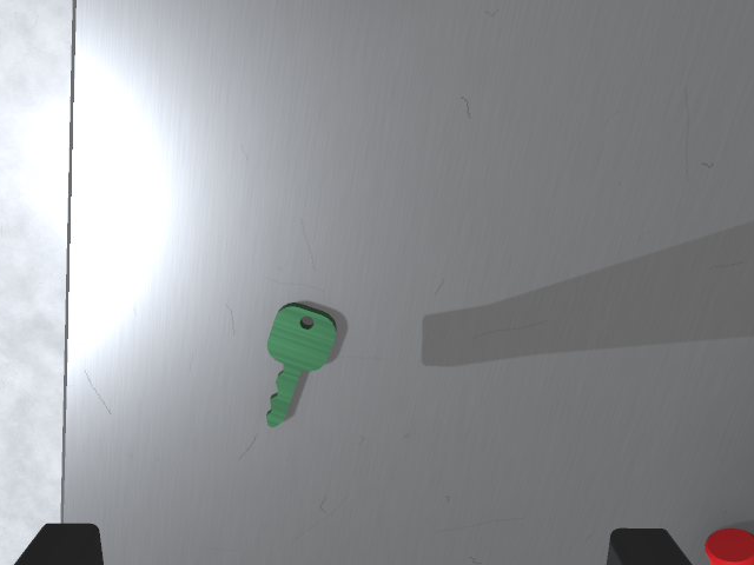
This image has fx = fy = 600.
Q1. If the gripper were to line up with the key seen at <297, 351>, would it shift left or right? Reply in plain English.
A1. Left, I think.

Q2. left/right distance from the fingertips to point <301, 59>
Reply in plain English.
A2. 0.6 in left.

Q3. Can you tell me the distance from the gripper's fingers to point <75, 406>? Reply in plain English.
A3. Roughly 4.6 in.

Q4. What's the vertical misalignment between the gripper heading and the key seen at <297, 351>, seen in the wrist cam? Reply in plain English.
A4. 0.5 in up in the tool frame.

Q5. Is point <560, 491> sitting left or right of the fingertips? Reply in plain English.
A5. I'm going with right.

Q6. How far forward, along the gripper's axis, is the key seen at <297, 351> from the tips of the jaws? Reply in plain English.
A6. It's 2.8 in.

